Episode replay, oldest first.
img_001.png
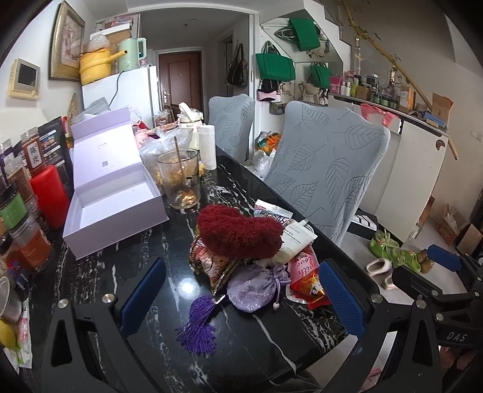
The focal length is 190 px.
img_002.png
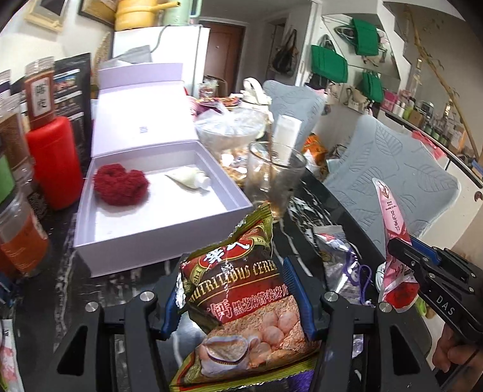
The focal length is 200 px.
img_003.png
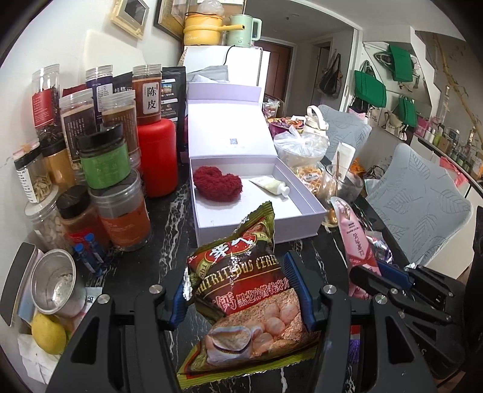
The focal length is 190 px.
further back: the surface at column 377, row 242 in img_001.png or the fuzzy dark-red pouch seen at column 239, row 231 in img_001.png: The surface at column 377, row 242 in img_001.png.
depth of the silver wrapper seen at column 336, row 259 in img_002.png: 23.4 cm.
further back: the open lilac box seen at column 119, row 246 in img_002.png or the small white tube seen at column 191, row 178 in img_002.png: The small white tube.
